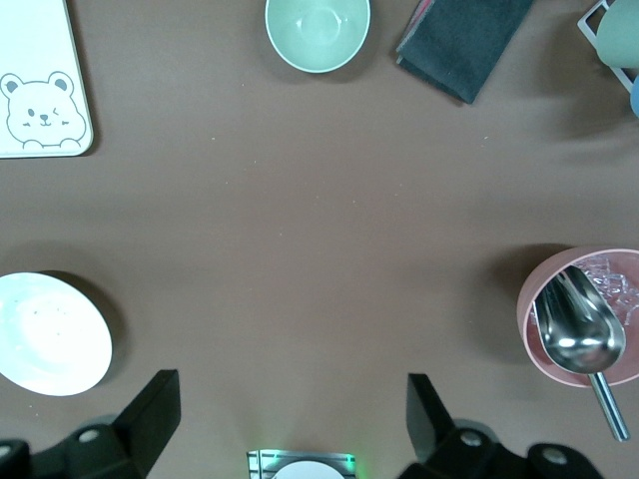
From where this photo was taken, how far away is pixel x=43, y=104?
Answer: 53.5 cm.
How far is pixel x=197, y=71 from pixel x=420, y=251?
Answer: 40.1 cm.
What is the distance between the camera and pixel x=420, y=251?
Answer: 57.3 cm.
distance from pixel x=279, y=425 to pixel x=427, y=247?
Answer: 41.2 cm.
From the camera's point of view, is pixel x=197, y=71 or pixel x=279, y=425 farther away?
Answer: Pixel x=279, y=425.
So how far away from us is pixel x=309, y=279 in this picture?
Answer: 59.7 cm.
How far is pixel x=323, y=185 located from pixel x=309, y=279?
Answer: 14.9 cm.
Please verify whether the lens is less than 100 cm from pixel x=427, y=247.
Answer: Yep.
